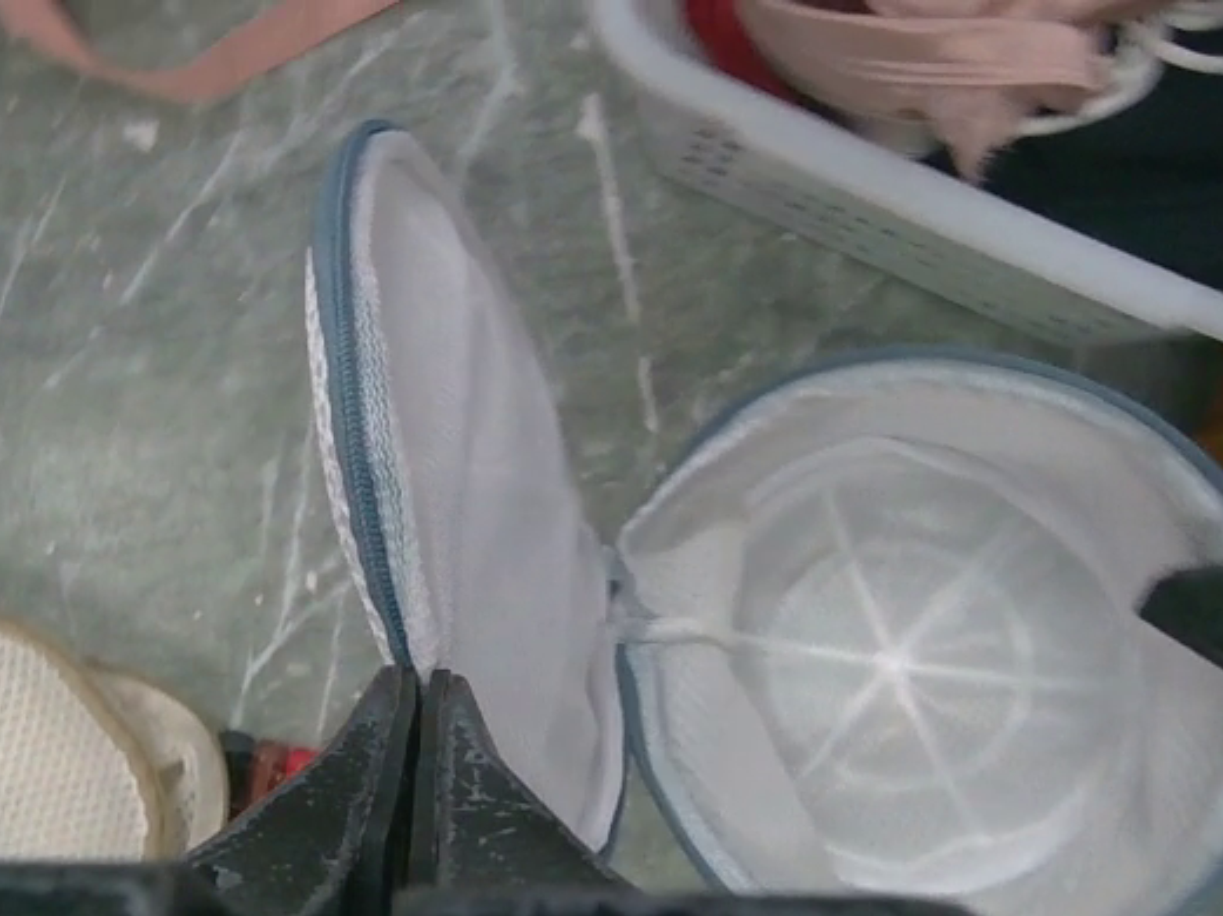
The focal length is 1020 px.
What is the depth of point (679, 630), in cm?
27.6
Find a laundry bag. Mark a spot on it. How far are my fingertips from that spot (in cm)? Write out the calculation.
Where the fingertips would meet: at (429, 689), depth ≈ 14.9 cm
Laundry bag: at (850, 644), depth ≈ 28.0 cm
Ahead = object depth - fingertip depth = 28.0 - 14.9 = 13.1 cm
Right of the fingertips ≈ 11.1 cm
Down from the fingertips ≈ 0.3 cm
Distance = √(ahead² + right² + down²) = √(13.1² + 11.1² + 0.3²) = 17.2 cm
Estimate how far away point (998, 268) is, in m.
0.34
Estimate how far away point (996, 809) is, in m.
0.27
